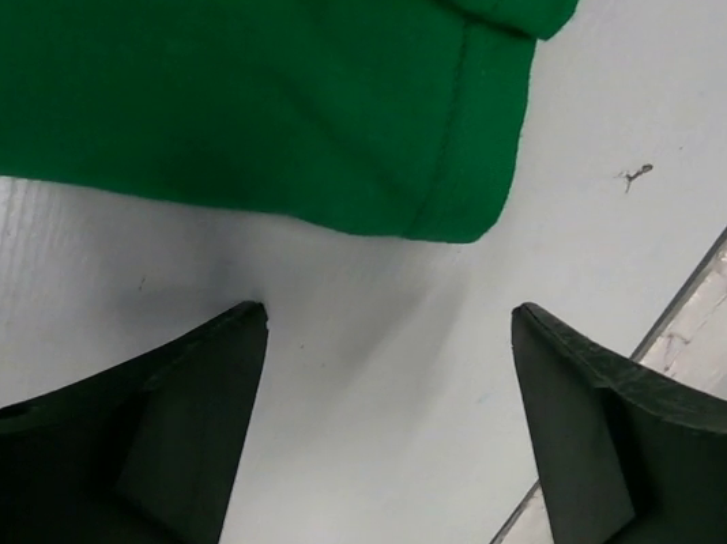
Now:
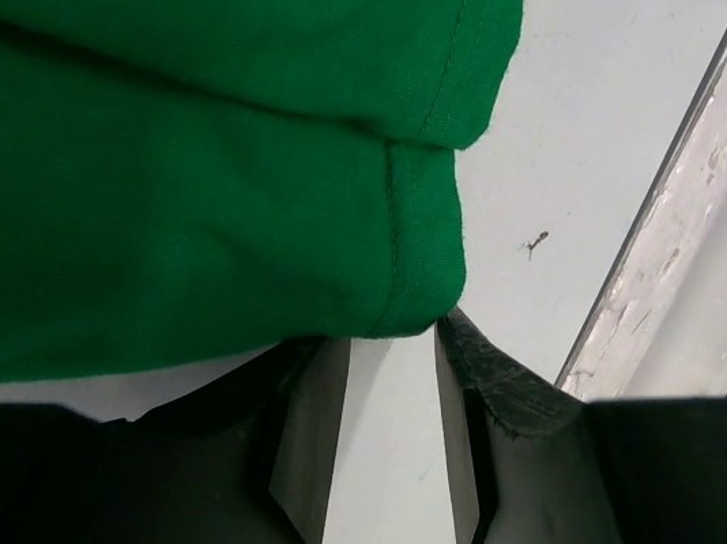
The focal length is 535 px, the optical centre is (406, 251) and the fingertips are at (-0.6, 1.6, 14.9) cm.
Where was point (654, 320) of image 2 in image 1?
out of view
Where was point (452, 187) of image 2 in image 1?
[524, 81]
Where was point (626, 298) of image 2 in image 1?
out of view
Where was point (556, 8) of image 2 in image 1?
out of view
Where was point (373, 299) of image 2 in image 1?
[416, 176]
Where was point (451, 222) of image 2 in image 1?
[513, 118]
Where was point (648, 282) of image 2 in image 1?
out of view
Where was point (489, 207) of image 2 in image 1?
[585, 121]
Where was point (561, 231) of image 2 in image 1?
[668, 168]
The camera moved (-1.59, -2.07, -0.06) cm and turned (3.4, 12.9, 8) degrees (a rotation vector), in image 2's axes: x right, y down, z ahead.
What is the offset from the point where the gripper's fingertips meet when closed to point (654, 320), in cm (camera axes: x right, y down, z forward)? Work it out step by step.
Match in image 1: out of view, so can't triangulate
Estimated depth ≈ 31.6 cm
Right of the camera = (x − centre x) × depth ÷ focal length = (654 − 406) × 31.6 ÷ 535 = 14.6 cm
Down from the camera = (y − centre y) × depth ÷ focal length = (320 − 251) × 31.6 ÷ 535 = 4.1 cm
From the fingertips = (right, down, depth) − fingertips = (14.6, 4.1, 31.6) − (-0.6, 1.6, 14.9) = (15.2, 2.5, 16.7) cm
Between the fingers? no
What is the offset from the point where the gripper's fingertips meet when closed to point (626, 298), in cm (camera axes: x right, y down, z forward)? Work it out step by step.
Match in image 1: out of view, so can't triangulate
Estimated depth ≈ 27.9 cm
Right of the camera = (x − centre x) × depth ÷ focal length = (626 − 406) × 27.9 ÷ 535 = 11.5 cm
Down from the camera = (y − centre y) × depth ÷ focal length = (298 − 251) × 27.9 ÷ 535 = 2.5 cm
From the fingertips = (right, down, depth) − fingertips = (11.5, 2.5, 27.9) − (-0.6, 1.6, 14.9) = (12.1, 0.9, 13.0) cm
Between the fingers? no
